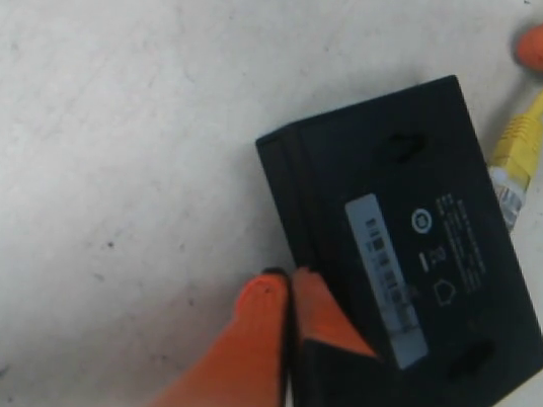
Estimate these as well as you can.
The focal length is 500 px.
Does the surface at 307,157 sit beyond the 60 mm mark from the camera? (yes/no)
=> Yes.
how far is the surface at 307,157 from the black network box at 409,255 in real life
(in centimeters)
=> Around 3.3 cm.
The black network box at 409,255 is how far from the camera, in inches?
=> Around 4.4 in.
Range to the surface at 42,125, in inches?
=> Around 4.3 in.
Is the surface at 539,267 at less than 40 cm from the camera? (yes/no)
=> Yes.
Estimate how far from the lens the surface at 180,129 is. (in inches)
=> Around 4.8 in.
